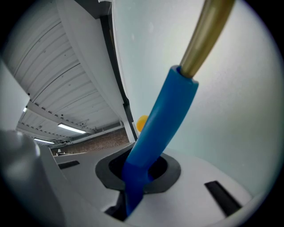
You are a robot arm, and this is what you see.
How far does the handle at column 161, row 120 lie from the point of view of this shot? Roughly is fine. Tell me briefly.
5 cm, roughly.
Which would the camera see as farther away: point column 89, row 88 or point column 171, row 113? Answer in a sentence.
It's point column 89, row 88.
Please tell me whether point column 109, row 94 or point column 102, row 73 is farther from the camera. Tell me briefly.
point column 109, row 94
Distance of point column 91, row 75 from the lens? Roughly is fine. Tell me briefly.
Maybe 73 cm.
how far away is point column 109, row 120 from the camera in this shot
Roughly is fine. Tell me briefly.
About 224 cm.
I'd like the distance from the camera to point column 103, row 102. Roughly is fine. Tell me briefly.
Estimated at 149 cm.
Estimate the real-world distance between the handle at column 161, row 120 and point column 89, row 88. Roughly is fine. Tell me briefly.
Estimated: 144 cm.
